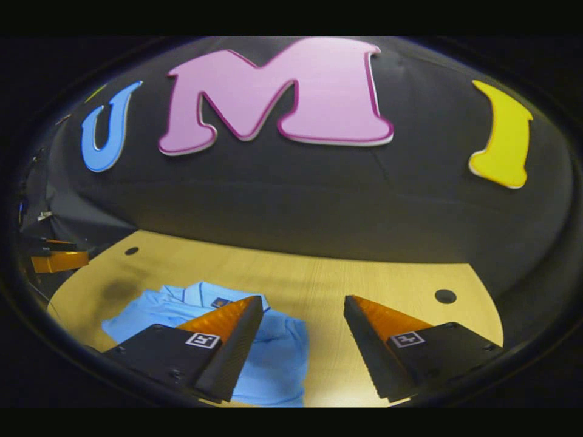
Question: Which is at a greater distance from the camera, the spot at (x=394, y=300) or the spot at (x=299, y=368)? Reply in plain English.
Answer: Of the spot at (x=394, y=300) and the spot at (x=299, y=368), the one sitting further away is the spot at (x=394, y=300).

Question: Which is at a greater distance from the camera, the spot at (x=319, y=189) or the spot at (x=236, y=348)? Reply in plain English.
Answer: Of the spot at (x=319, y=189) and the spot at (x=236, y=348), the one sitting further away is the spot at (x=319, y=189).

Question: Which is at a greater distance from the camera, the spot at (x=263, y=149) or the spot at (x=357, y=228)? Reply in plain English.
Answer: Of the spot at (x=263, y=149) and the spot at (x=357, y=228), the one sitting further away is the spot at (x=357, y=228).

